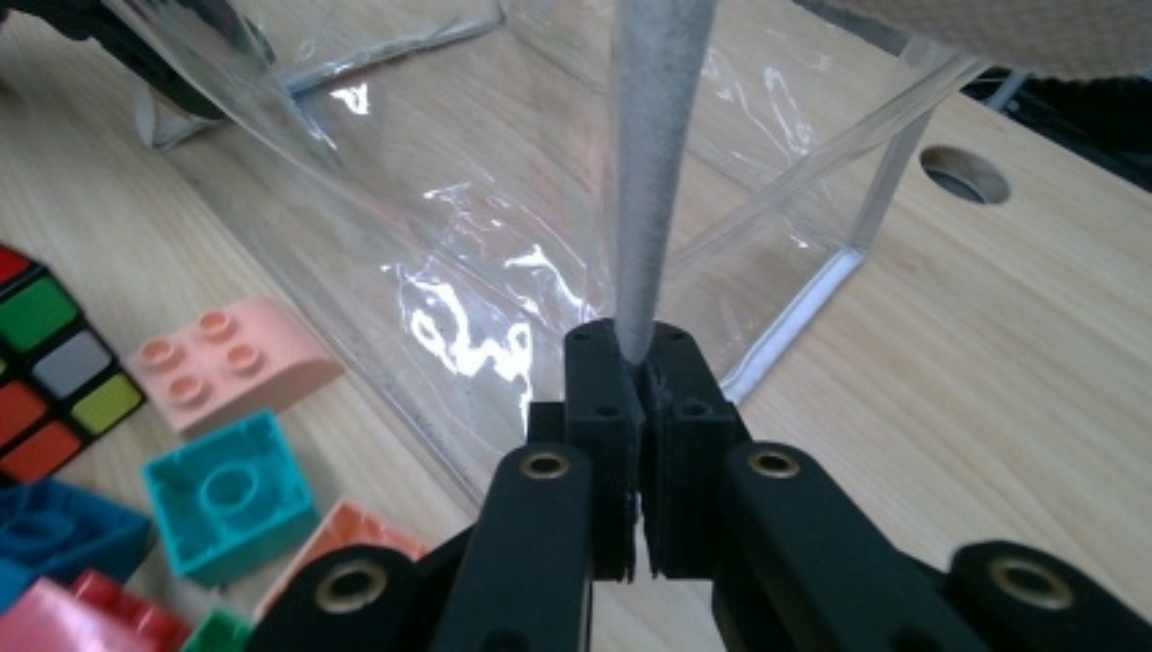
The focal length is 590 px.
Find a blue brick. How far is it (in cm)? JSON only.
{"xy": [229, 495], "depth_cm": 15.1}
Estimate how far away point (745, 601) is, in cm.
7.0
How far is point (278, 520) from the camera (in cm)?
14.2
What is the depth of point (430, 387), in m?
0.194
